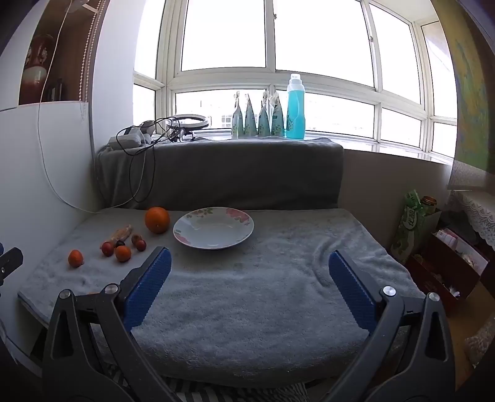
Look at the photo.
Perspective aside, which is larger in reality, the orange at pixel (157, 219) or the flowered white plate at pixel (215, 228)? The flowered white plate
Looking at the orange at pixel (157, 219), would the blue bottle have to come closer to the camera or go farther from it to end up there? Closer
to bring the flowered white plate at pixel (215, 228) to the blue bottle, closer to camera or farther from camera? Farther
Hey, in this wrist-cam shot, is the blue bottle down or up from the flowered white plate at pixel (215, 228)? Up
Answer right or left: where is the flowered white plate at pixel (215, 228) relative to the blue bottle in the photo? Left
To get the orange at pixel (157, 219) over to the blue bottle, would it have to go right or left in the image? Right
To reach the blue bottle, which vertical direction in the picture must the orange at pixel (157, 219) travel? Up
